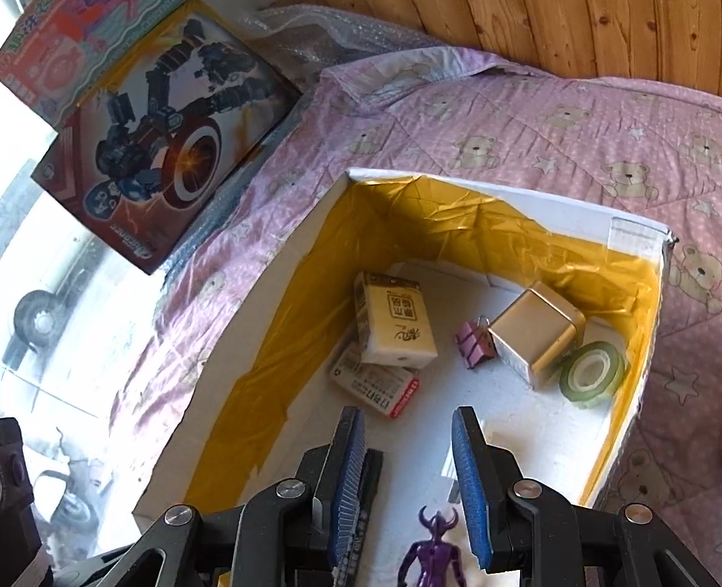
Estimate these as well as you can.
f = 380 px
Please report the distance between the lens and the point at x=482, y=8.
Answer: Roughly 41.7 cm from the viewpoint.
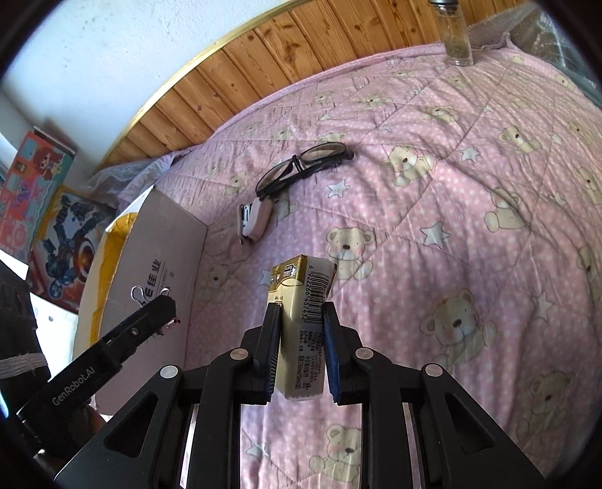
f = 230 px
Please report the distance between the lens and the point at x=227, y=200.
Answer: Roughly 37.7 cm from the viewpoint.
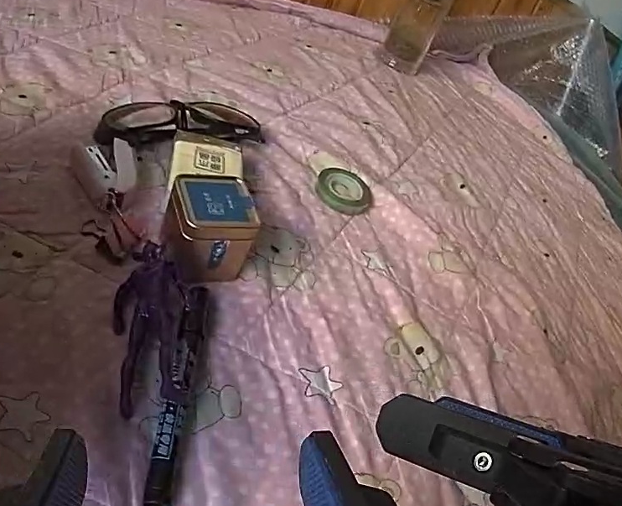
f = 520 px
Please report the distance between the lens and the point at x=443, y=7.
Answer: Roughly 68.6 cm from the viewpoint.
